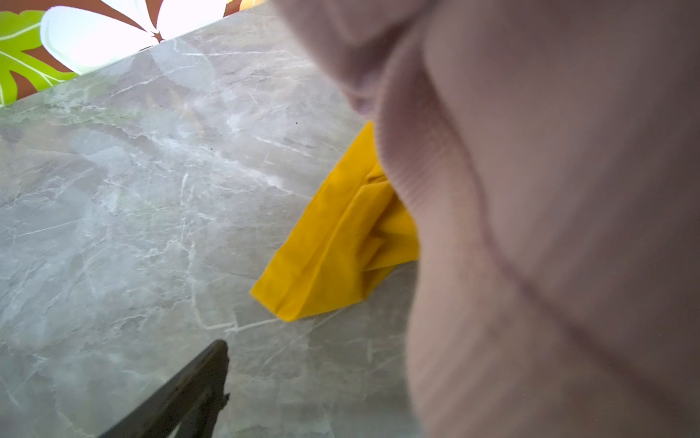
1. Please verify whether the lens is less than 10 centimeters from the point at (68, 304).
no
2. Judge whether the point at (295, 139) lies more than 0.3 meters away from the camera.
no
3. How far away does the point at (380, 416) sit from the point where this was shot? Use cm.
13.2 centimeters, roughly.
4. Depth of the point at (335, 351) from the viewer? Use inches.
Somewhere near 5.7 inches.
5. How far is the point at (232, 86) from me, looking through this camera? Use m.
About 0.233 meters from the camera.
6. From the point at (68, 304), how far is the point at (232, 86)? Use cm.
Roughly 20.9 centimeters.
